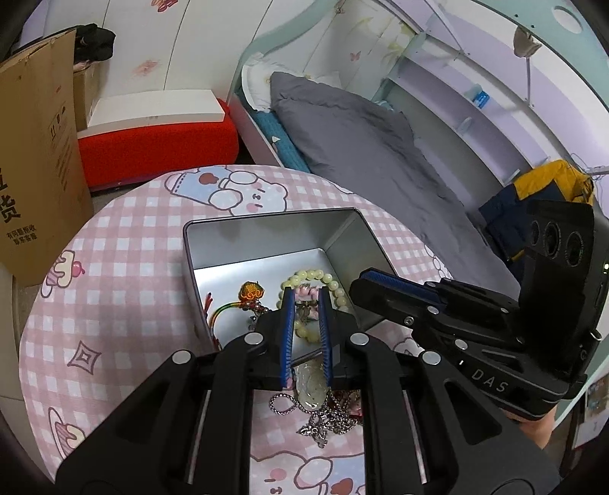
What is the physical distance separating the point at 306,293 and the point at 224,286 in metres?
0.068

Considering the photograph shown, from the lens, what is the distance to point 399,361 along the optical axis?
7.0cm

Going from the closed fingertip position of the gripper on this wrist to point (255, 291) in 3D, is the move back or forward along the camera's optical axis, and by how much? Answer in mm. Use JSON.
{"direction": "forward", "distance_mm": 52}

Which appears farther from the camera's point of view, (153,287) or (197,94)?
(197,94)

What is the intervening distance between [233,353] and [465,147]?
5.569ft

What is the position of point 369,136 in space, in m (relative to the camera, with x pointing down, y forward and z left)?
(-0.495, 1.082, -0.314)

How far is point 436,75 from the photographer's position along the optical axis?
1.166m

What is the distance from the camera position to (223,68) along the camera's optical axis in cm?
96.0

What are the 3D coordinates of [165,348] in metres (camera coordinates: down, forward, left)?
(0.080, 0.130, 0.099)

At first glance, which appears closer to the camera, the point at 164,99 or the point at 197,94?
the point at 164,99

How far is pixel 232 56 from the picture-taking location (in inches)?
36.25

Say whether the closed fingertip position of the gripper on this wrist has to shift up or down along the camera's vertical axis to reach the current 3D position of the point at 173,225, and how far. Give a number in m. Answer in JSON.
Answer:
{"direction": "up", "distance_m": 0.043}

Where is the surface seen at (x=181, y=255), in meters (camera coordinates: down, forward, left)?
(0.017, 0.177, 0.104)

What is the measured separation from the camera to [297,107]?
0.931m

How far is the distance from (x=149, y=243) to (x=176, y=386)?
0.155 metres

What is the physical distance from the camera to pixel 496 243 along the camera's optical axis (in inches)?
41.09

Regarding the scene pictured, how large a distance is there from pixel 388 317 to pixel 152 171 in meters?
1.104

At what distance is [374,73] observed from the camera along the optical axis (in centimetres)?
140.1

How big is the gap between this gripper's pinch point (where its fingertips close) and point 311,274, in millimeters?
82

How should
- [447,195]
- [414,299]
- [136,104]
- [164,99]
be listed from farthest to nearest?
[447,195], [164,99], [136,104], [414,299]

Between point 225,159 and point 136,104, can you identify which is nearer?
point 136,104

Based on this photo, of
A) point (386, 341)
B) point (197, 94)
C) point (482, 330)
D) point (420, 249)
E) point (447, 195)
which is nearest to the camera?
point (482, 330)

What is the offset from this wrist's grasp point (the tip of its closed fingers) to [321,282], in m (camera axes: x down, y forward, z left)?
(0.009, 0.084, -0.015)

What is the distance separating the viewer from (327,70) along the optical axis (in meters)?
1.252

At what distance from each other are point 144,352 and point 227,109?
4.111 feet

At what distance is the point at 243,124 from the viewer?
3.354 feet

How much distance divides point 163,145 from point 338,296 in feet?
3.171
